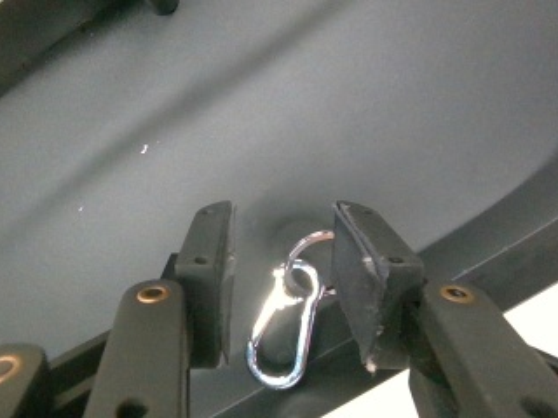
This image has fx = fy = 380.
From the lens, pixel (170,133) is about 136 mm away.
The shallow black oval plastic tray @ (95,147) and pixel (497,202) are 147 mm apart.
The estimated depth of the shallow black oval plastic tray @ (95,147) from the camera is 135 mm.
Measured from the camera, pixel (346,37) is 135 mm away.
